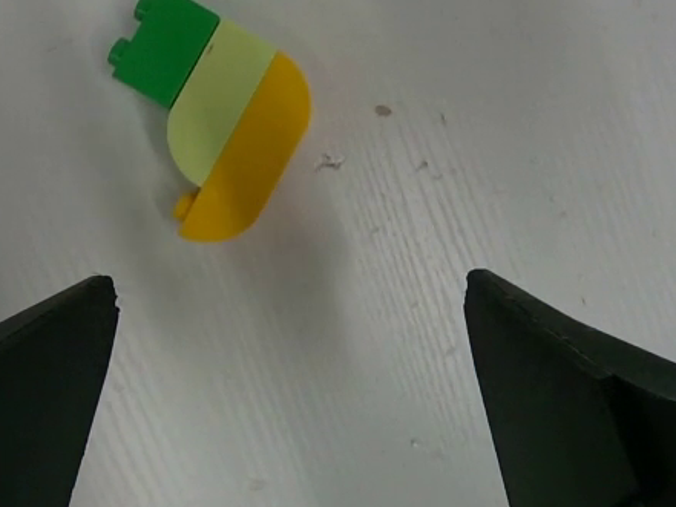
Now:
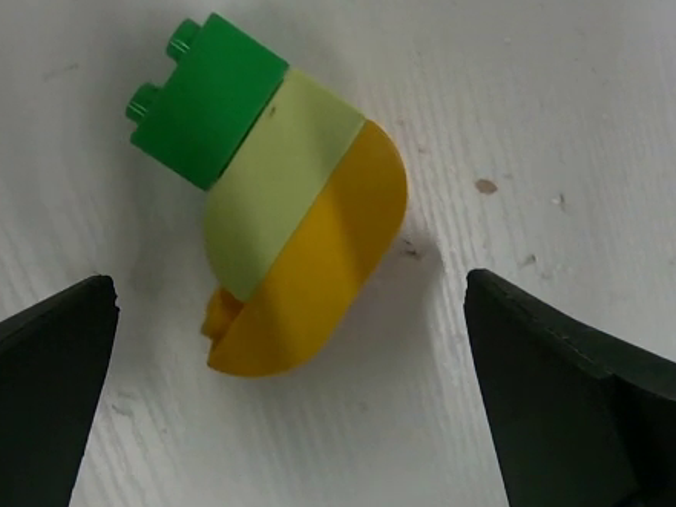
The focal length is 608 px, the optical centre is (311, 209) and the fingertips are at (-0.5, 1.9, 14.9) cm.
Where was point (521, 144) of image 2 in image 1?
[407, 77]
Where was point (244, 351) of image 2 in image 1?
[204, 222]
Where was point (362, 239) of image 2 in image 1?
[280, 135]
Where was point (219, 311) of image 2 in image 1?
[183, 199]
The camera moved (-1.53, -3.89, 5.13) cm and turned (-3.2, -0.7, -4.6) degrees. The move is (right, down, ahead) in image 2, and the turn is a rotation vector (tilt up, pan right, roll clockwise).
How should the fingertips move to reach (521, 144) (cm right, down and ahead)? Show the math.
In image 1: (407, 77)
Lens distortion: small
Corrected for the turn = (407, 77) rotated by (3.2, 0.7, 4.6) degrees = (428, 49)
Parallax in y = 49 - 144 = -95 px
Pixels from centre = 49 - 209 = -160 px
Depth = (focal length * move down - pixels from centre * move ahead) / parallax = (608 * (-3.89) - (-160) * 5.13) / (-95) = (-2365.12 - (-820.8)) / (-95) = -1544.32 / (-95) = 16.3 cm
Right of the camera = (x - centre x) * depth / focal length = (521 - 311) * 16.3 / 608 = 5.6 cm
Down from the camera = (y - centre y) * depth / focal length = (144 - 209) * 16.3 / 608 = -1.7 cm
Offset = (right, down, depth) - fingertips = (5.6, -1.7, 16.3) - (-0.5, 1.9, 14.9) = (6.1, -3.6, 1.4) cm
Would closing now pinch that exact spot? no
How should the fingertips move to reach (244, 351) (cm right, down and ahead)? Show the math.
In image 1: (204, 222)
Lens distortion: small
Corrected for the turn = (204, 222) rotated by (3.2, 0.7, 4.6) degrees = (212, 180)
Parallax in y = 180 - 351 = -171 px
Pixels from centre = 180 - 209 = -29 px
Depth = (focal length * move down - pixels from centre * move ahead) / parallax = (608 * (-3.89) - (-29) * 5.13) / (-171) = (-2365.12 - (-148.77)) / (-171) = -2216.35 / (-171) = 13.0 cm
Right of the camera = (x - centre x) * depth / focal length = (244 - 311) * 13.0 / 608 = -1.4 cm
Down from the camera = (y - centre y) * depth / focal length = (351 - 209) * 13.0 / 608 = 3.0 cm
Offset = (right, down, depth) - fingertips = (-1.4, 3.0, 13.0) - (-0.5, 1.9, 14.9) = (-0.9, 1.1, -1.9) cm
Would closing now pinch that exact spot? yes
